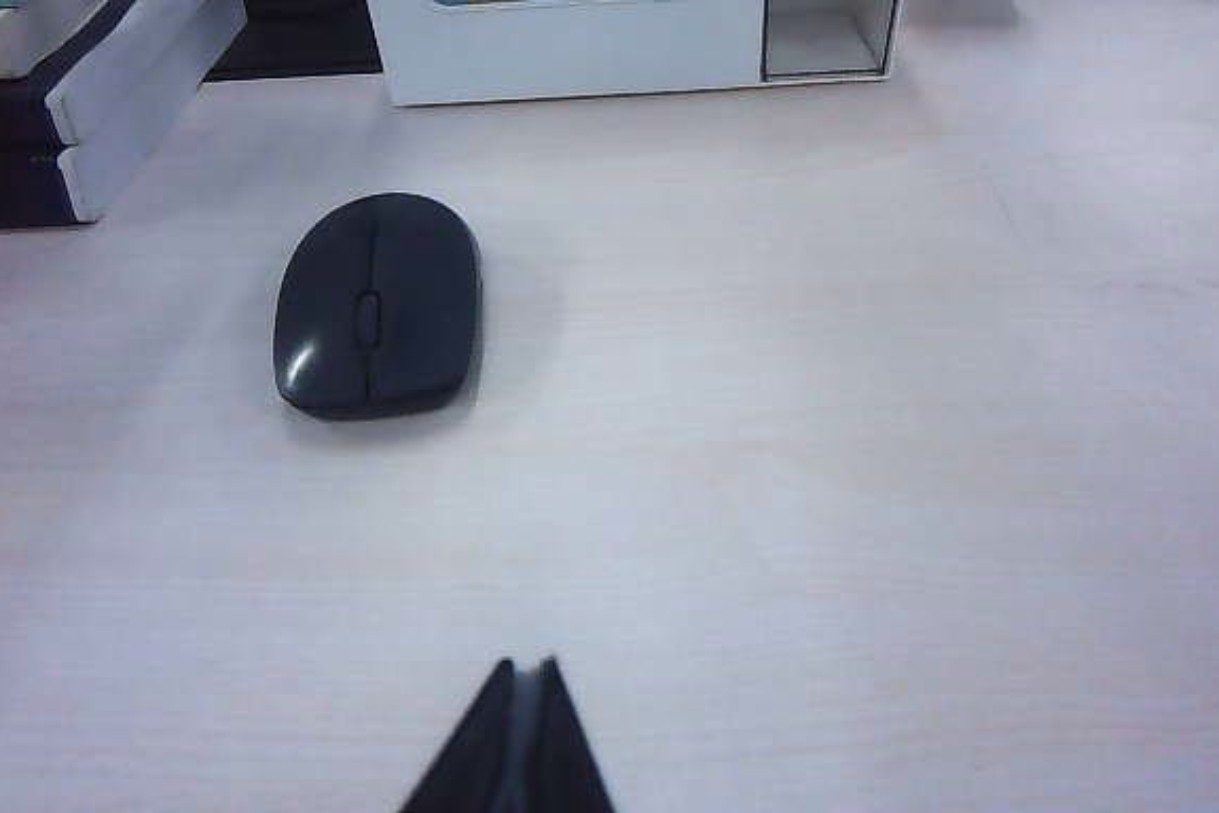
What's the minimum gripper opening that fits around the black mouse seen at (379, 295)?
0.061 m
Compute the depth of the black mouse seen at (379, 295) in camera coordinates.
0.293 m
